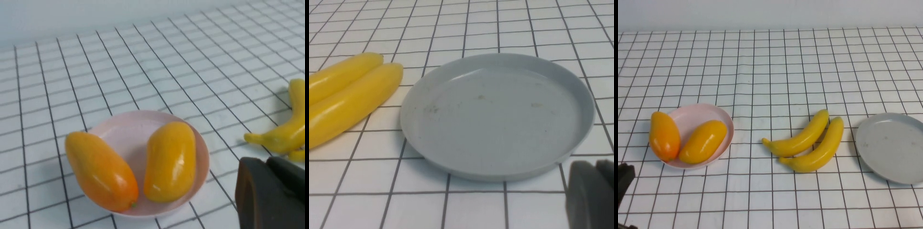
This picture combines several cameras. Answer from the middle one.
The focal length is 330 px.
**I'm trying to tell which is farther from the camera, the spot at pixel (584, 1) or the spot at pixel (454, 154).**
spot at pixel (584, 1)

**I'm trying to tell which is farther from the camera, the spot at pixel (525, 114) or the spot at pixel (474, 63).**
spot at pixel (474, 63)

**I'm trying to tell which is farther from the camera, the spot at pixel (368, 181) or the spot at pixel (387, 22).**
spot at pixel (387, 22)

**Find the distance between the grey plate at pixel (496, 117) and the camera. I need it in centimeters.**
34.9

